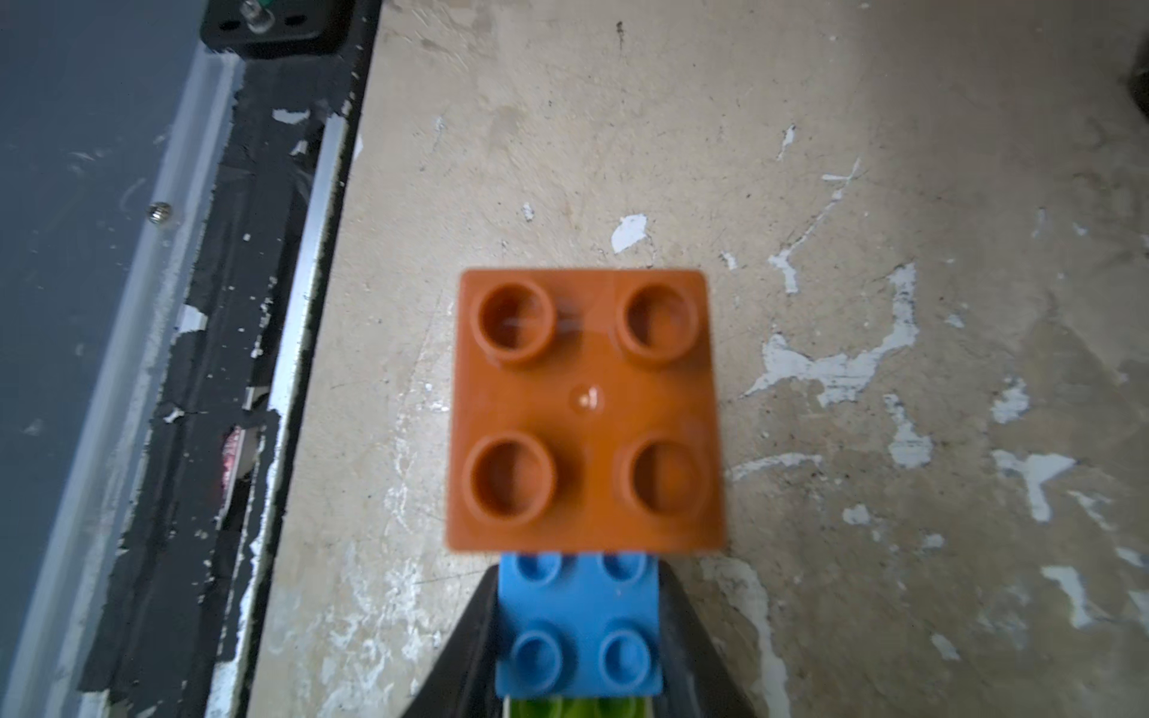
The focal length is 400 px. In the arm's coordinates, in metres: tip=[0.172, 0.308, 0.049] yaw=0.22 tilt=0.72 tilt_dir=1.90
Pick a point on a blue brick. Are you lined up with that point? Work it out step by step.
Blue brick: at (577, 633)
Going straight down, the gripper lands at: (574, 587)
Error right in the picture ≈ 0.002 m
Error up in the picture ≈ -0.003 m
Picture right, in the arm's axes = (cos(yaw), sin(yaw)) = (cos(0.22), sin(0.22)) = (0.976, 0.218)
Picture up, in the arm's axes = (-sin(yaw), cos(yaw)) = (-0.218, 0.976)
Move = error right × picture right + error up × picture up = 0.002 × (0.976, 0.218) + (-0.003) × (-0.218, 0.976) = (0.003, -0.002) m
New position = tip + move = (0.172, 0.308) + (0.003, -0.002) = (0.175, 0.306) m
Distance to move = √(0.003² + (-0.002)²) = 0.004 m
Lined up (within 0.02 m)? 0.004 < 0.02, so yes
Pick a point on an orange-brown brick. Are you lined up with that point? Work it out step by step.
Orange-brown brick: at (589, 410)
Going straight down, the gripper lands at: (574, 587)
Error right in the picture ≈ 0.005 m
Error up in the picture ≈ 0.034 m
Picture right, in the arm's axes = (cos(yaw), sin(yaw)) = (cos(0.22), sin(0.22)) = (0.976, 0.218)
Picture up, in the arm's axes = (-sin(yaw), cos(yaw)) = (-0.218, 0.976)
Move = error right × picture right + error up × picture up = 0.005 × (0.976, 0.218) + 0.034 × (-0.218, 0.976) = (-0.003, 0.034) m
New position = tip + move = (0.172, 0.308) + (-0.003, 0.034) = (0.169, 0.342) m
Distance to move = √((-0.003)² + 0.034²) = 0.034 m
Lined up (within 0.02 m)? 0.034 ≥ 0.02, so no
